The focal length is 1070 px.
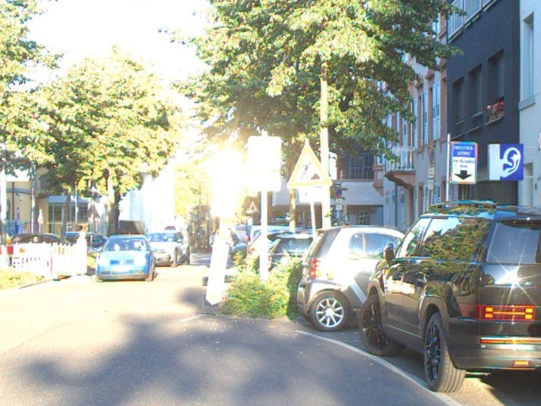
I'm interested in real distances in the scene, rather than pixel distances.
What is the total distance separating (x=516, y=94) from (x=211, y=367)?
55.6 feet

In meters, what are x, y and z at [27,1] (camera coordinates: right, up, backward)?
(-6.84, 5.39, -30.72)

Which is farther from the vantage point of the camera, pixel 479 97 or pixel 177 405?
pixel 479 97

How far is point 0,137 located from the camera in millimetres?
29879

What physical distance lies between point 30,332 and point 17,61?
1557 cm

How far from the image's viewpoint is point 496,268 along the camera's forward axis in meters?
9.21

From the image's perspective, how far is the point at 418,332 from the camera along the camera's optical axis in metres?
10.9

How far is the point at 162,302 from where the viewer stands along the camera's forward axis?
23.0 meters

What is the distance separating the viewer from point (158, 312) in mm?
20082

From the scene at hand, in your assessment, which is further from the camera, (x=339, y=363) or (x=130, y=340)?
(x=130, y=340)

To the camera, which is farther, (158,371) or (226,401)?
(158,371)

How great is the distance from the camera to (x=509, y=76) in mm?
26725

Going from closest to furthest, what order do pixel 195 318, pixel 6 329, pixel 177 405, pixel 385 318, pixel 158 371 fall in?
pixel 177 405
pixel 158 371
pixel 385 318
pixel 6 329
pixel 195 318

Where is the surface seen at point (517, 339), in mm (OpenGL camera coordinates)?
(2181, -1144, -9339)

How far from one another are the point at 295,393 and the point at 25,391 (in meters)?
2.51

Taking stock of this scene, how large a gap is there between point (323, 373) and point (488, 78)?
1952 centimetres

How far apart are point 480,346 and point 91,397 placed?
11.4ft

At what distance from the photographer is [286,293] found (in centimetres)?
1908

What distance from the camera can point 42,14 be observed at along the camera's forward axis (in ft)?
101

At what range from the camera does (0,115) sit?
2824 cm

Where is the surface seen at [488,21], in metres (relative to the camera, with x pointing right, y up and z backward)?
(5.93, 4.70, -28.96)

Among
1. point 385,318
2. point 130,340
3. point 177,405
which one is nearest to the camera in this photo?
point 177,405

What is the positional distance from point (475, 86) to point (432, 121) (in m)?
8.00
